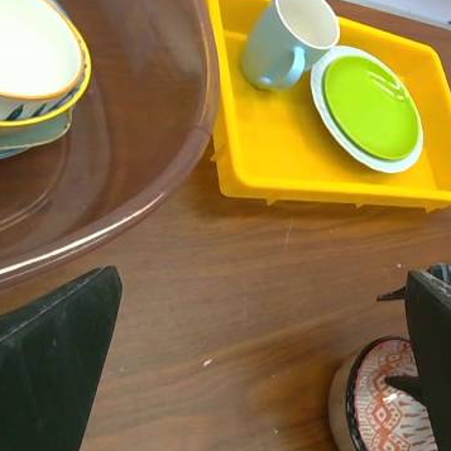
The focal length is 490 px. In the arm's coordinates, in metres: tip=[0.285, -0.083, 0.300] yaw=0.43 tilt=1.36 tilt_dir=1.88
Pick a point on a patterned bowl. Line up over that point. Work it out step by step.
Patterned bowl: pixel (378, 423)
Going straight down, the gripper lands at: (77, 385)
Offset right in the image ≈ 0.235 m
Offset up in the image ≈ -0.023 m
Image right, in the arm's axes = (cos(yaw), sin(yaw)) = (cos(0.43), sin(0.43)) = (0.909, 0.417)
Image up, in the arm's axes = (-sin(yaw), cos(yaw)) = (-0.417, 0.909)
Move = offset right × image right + offset up × image up = 0.235 × (0.909, 0.417) + (-0.023) × (-0.417, 0.909) = (0.223, 0.077) m
New position = tip + move = (0.285, -0.083) + (0.223, 0.077) = (0.508, -0.006) m
Length of the move = √(0.223² + 0.077²) = 0.236 m
Lined up before the move (within 0.02 m)? 0.236 ≥ 0.02, so no
